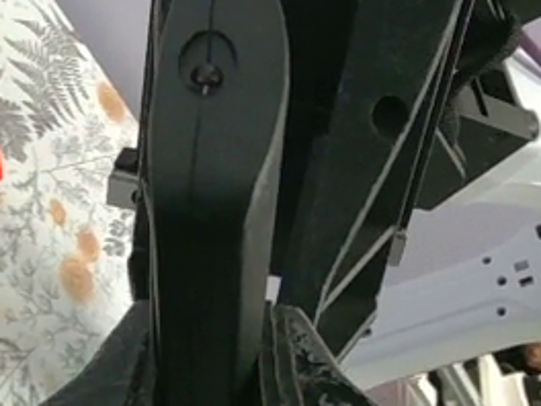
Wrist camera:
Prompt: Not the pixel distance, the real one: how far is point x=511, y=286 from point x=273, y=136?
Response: 47.1 cm or so.

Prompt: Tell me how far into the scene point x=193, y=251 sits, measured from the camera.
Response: Looks like 9.3 cm.

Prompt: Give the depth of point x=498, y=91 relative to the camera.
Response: Point x=498, y=91 sits about 35.0 cm away.

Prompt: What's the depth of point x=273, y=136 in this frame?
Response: The camera is 9.2 cm from point x=273, y=136.

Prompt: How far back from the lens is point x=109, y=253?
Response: Roughly 73.3 cm from the viewpoint.

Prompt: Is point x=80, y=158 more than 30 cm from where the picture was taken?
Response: Yes

